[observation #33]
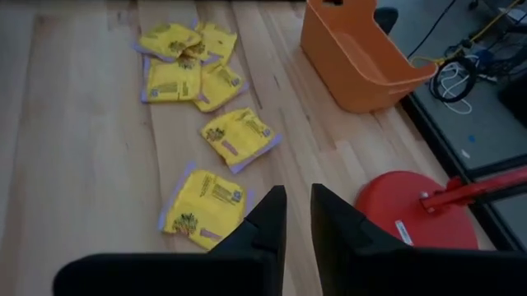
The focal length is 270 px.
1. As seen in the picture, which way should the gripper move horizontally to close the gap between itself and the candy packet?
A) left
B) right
A
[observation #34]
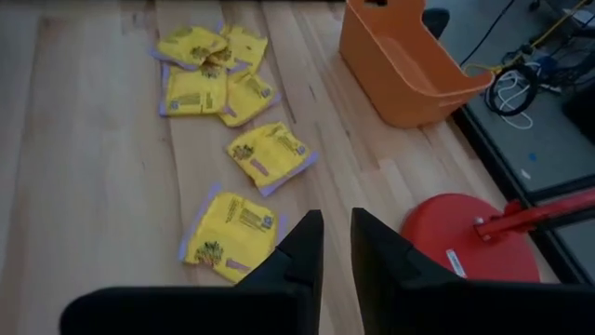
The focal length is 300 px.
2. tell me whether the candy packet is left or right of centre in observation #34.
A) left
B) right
A
